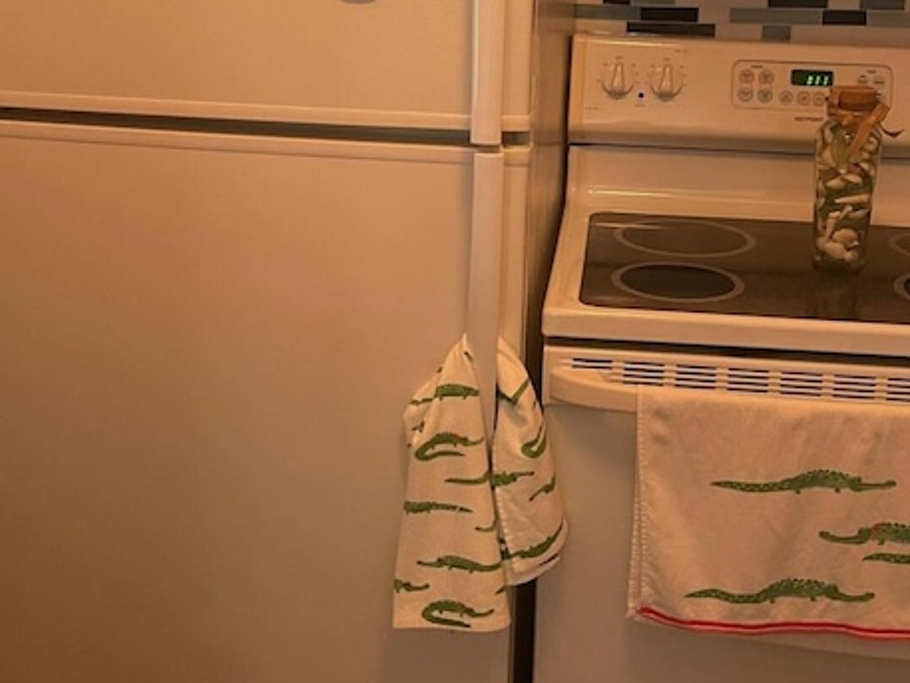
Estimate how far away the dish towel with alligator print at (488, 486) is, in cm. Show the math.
Edge pixels: (501, 341), (483, 632)
Physical size ≈ 33.5 cm
Apparent size = √((501 − 483)² + (632 − 341)²) = 292 px
Focal length ≈ 1250 px
Depth = focal length × physical size ÷ apparent size = 1250 × 33.5 ÷ 292 = 143.4 cm
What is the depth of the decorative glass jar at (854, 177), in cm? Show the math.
Edge pixels: (858, 85), (829, 269)
Physical size ≈ 25.3 cm
Apparent size = √((858 − 829)² + (269 − 85)²) = 186 px
Depth = focal length × physical size ÷ apparent size = 1250 × 25.3 ÷ 186 = 170.0 cm
